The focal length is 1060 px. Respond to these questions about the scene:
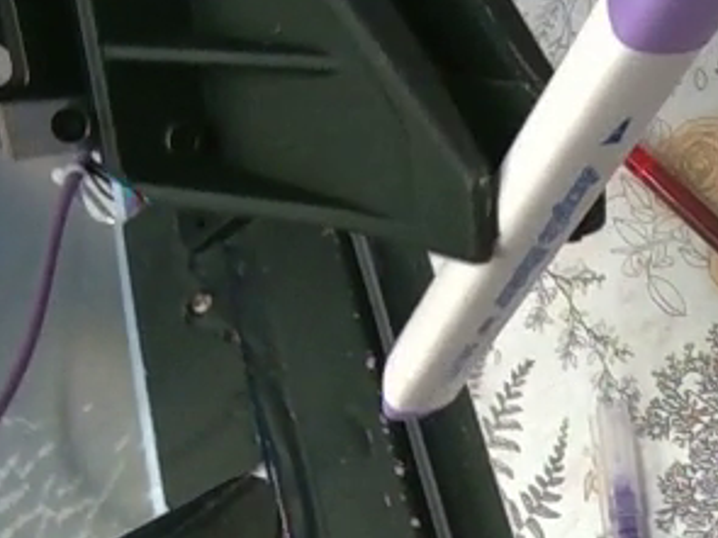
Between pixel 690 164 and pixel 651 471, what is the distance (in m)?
0.11

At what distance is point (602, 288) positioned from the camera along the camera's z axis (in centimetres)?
37.1

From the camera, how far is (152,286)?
1.772 ft

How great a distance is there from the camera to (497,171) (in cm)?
13.8

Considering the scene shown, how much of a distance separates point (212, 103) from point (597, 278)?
219mm

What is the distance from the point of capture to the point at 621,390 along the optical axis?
351mm

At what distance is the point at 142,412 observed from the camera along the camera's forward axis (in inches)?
20.18

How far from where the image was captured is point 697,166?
0.36m

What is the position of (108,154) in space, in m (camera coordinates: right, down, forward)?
(-0.040, -0.019, 0.191)

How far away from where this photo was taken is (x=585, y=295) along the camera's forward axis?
375 mm

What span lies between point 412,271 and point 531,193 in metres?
0.31

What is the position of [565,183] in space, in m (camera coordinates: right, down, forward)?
(0.025, -0.010, 0.127)

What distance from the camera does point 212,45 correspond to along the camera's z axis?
17.3cm

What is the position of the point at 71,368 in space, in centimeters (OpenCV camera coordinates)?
(-13.9, 5.1, 56.3)

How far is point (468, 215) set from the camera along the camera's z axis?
136 millimetres

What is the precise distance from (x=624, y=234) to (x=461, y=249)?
0.25 m

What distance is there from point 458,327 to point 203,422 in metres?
0.34
